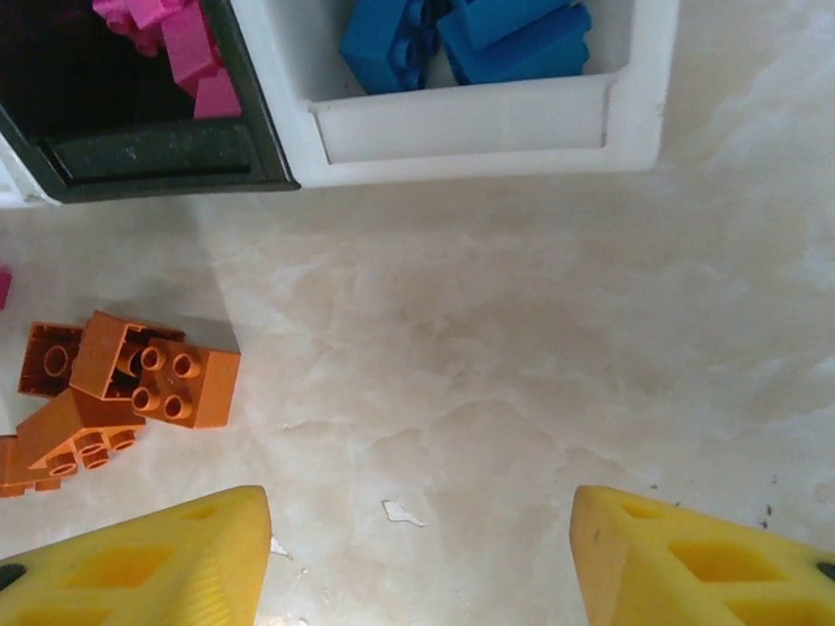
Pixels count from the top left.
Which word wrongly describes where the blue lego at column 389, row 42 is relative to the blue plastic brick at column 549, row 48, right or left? Right.
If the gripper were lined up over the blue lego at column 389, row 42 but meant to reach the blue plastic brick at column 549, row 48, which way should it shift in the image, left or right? Right.
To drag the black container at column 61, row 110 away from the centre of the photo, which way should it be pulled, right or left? Left.
